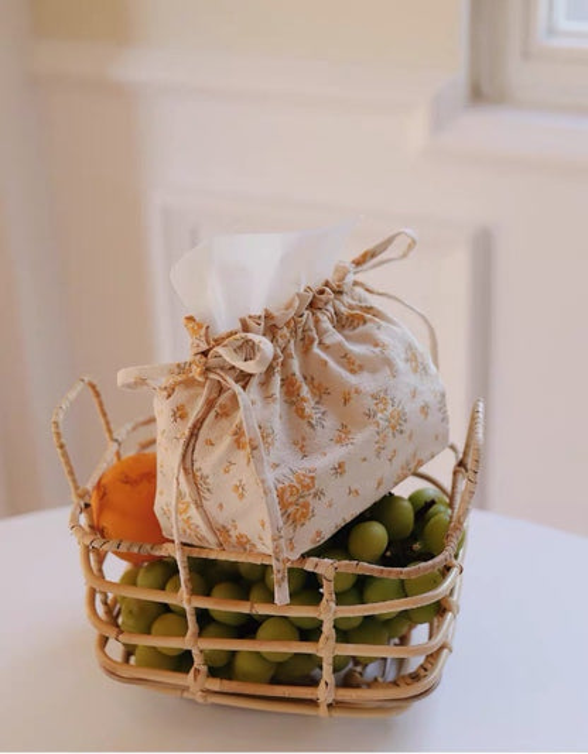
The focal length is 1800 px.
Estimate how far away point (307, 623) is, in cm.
116.3
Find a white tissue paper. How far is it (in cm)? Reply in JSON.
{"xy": [255, 271], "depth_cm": 117.3}
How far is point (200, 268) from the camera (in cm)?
114.8
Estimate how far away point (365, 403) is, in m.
1.18
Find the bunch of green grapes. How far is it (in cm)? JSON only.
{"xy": [255, 586], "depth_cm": 117.2}
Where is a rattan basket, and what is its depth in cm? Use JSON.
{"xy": [320, 691], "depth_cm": 116.5}
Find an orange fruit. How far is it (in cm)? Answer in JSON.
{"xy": [129, 504], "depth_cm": 121.8}
